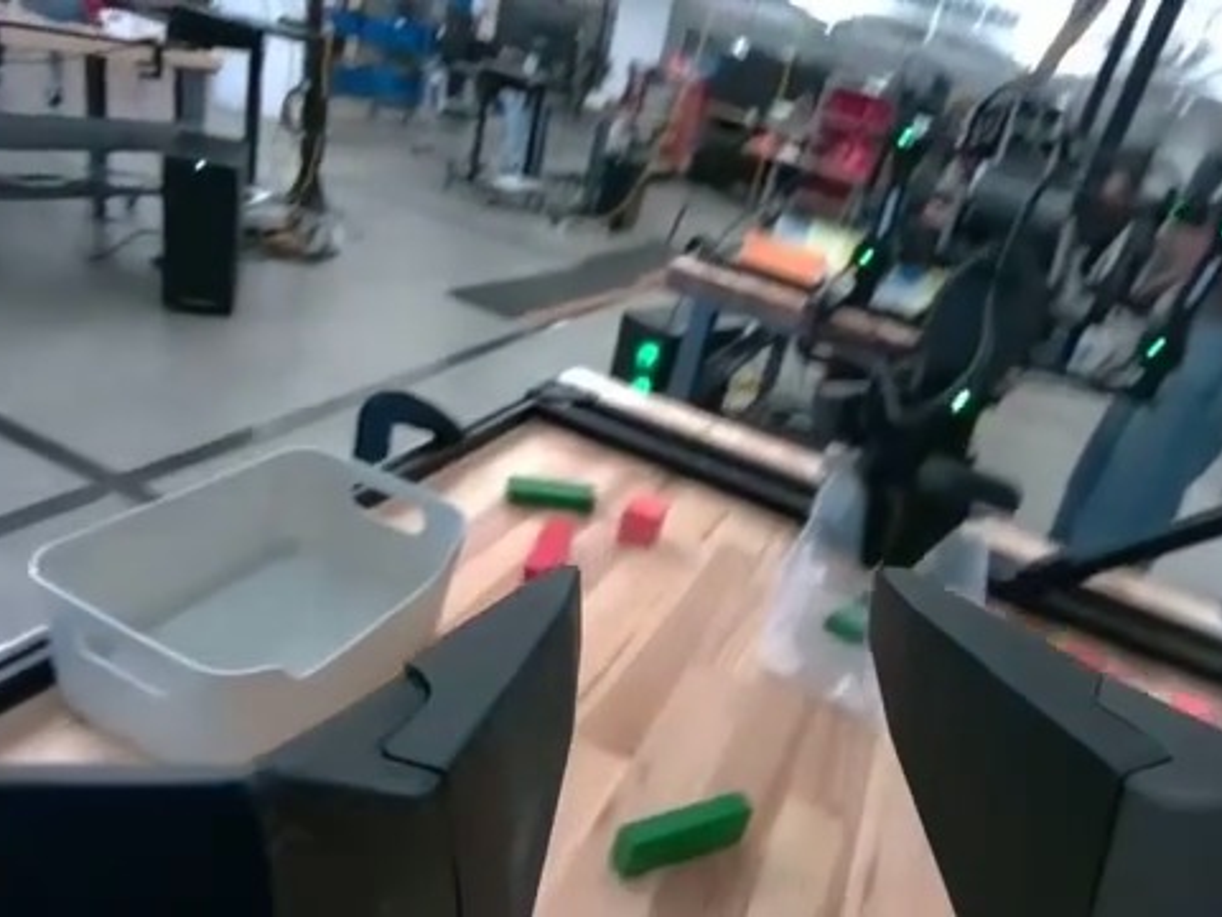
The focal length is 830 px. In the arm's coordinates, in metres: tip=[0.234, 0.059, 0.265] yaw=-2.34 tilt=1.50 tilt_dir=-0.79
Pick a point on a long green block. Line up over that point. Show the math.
Long green block: at (668, 839)
Going straight down, the gripper lands: below the image
Offset right in the image ≈ 0.050 m
Offset up in the image ≈ 0.197 m
Image right, in the arm's axes = (cos(yaw), sin(yaw)) = (cos(-2.34), sin(-2.34)) = (-0.696, -0.718)
Image up, in the arm's axes = (-sin(yaw), cos(yaw)) = (0.718, -0.696)
Move = offset right × image right + offset up × image up = 0.050 × (-0.696, -0.718) + 0.197 × (0.718, -0.696) = (0.107, -0.173) m
New position = tip + move = (0.234, 0.059) + (0.107, -0.173) = (0.341, -0.114) m
Length of the move = √(0.107² + (-0.173)²) = 0.203 m
Lined up already (within 0.02 m)? 0.203 ≥ 0.02, so no
